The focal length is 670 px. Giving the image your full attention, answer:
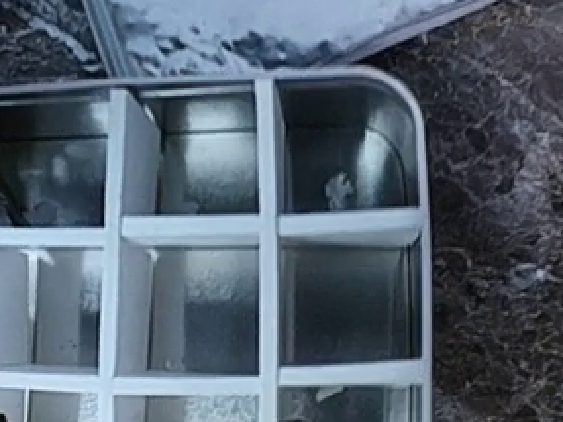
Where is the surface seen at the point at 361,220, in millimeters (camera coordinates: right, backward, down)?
(23, -191, 3)

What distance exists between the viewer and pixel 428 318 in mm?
179

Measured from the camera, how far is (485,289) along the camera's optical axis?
23.5 centimetres

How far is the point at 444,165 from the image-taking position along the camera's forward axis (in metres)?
0.245

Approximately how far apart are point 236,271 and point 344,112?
0.203ft

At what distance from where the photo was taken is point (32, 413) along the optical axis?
0.666 ft

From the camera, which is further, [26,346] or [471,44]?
[471,44]

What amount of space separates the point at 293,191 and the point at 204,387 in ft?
0.237

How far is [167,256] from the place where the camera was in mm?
219

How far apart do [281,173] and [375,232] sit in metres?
0.034

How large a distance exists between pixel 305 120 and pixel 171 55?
7.1cm

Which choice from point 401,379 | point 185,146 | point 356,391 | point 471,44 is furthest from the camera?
point 471,44

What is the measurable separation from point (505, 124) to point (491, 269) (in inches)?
2.14

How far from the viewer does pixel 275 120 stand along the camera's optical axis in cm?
19.9

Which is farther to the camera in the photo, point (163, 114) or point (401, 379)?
point (163, 114)

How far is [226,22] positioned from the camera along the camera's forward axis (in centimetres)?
26.2

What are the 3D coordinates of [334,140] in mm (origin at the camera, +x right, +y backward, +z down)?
(18, -227, -23)

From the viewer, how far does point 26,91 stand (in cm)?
20.0

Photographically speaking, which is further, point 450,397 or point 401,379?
point 450,397

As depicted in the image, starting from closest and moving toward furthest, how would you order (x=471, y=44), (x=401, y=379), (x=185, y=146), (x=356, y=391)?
(x=401, y=379) < (x=356, y=391) < (x=185, y=146) < (x=471, y=44)

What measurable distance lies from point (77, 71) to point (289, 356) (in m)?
0.147

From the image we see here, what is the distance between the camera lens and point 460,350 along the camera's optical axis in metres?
0.231

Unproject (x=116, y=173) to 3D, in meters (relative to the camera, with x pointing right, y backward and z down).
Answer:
(-0.049, -0.196, -0.011)
